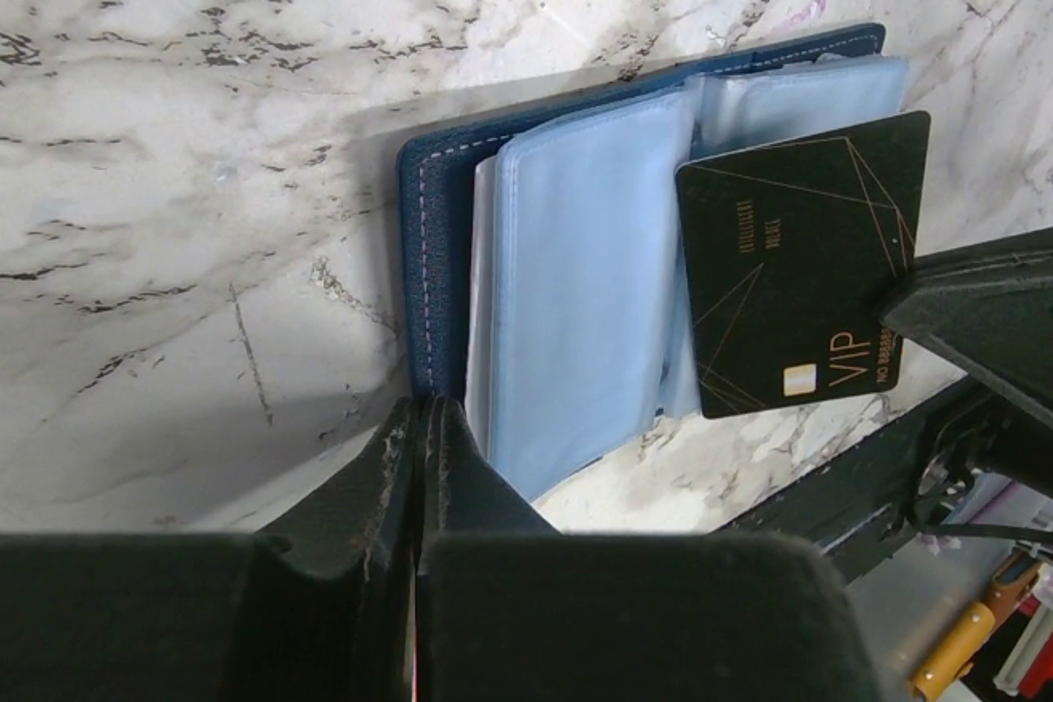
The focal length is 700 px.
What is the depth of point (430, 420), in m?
0.126
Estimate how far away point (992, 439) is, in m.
0.414
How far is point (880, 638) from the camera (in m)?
0.527
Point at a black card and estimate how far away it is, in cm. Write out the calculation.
Position in the image: (797, 205)
Endpoints: (689, 278), (912, 254)
Size in the image = √((912 − 689)² + (278 − 254)²) = 224 px
Actual size ≈ 5.4 cm
Depth = focal length × actual size / size in the image = 700 × 5.4 / 224 = 16.9 cm
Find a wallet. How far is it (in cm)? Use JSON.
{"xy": [537, 189], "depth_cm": 13.3}
